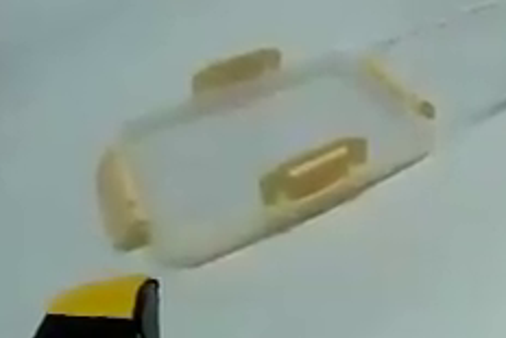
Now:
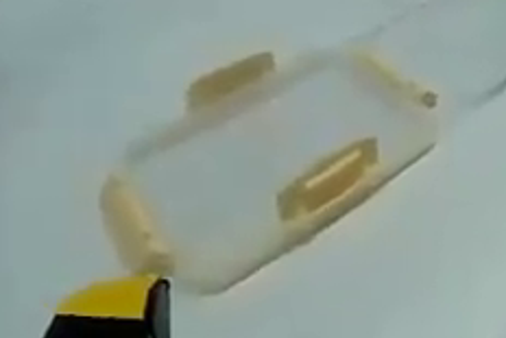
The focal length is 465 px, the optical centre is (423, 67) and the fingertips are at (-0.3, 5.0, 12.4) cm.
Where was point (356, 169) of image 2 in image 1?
[340, 165]
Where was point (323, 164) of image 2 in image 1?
[308, 155]
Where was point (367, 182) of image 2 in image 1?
[353, 180]
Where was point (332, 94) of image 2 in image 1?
[334, 97]
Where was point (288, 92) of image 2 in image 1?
[291, 90]
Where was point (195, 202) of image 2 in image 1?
[185, 180]
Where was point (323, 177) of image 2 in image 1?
[307, 168]
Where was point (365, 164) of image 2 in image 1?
[350, 162]
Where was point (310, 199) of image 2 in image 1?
[293, 187]
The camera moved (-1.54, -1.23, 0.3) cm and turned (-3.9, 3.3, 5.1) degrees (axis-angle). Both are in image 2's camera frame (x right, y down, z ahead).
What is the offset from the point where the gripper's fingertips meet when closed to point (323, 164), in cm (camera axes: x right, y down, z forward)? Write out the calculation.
In image 1: (308, 155)
Lens distortion: small
With the camera's turn undone = (308, 155) rotated by (3.9, -3.3, -5.1) degrees = (288, 135)
Parallax in x = 288 - 323 = -35 px
Pixels from centre = 288 - 423 = -135 px
Depth = (focal length * move right - pixels from centre * move ahead) / parallax = (465 * (-1.54) - (-135) * 0.3) / (-35) = (-716.1 - (-40.5)) / (-35) = -675.6 / (-35) = 19.3 cm
Right of the camera: about -4.3 cm
Down from the camera: about 4.2 cm
From the fingertips = (right, down, depth) - fingertips = (-4.3, 4.2, 19.3) - (-0.3, 5.0, 12.4) = (-4.0, -0.8, 6.9) cm
Would the fingertips close on that exact spot? no
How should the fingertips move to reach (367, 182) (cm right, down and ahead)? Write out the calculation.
In image 1: (353, 180)
Lens distortion: small
With the camera's turn undone = (353, 180) rotated by (3.9, -3.3, -5.1) degrees = (336, 155)
Parallax in x = 336 - 367 = -31 px
Pixels from centre = 336 - 423 = -87 px
Depth = (focal length * move right - pixels from centre * move ahead) / parallax = (465 * (-1.54) - (-87) * 0.3) / (-31) = (-716.1 - (-26.1)) / (-31) = -690 / (-31) = 22.3 cm
Right of the camera = (x - centre x) * depth / focal length = (367 - 423) * 22.3 / 465 = -2.7 cm
Down from the camera = (y - centre y) * depth / focal length = (182 - 67) * 22.3 / 465 = 5.5 cm
From the fingertips = (right, down, depth) - fingertips = (-2.7, 5.5, 22.3) - (-0.3, 5.0, 12.4) = (-2.4, 0.5, 9.9) cm
Would the fingertips close on that exact spot? no
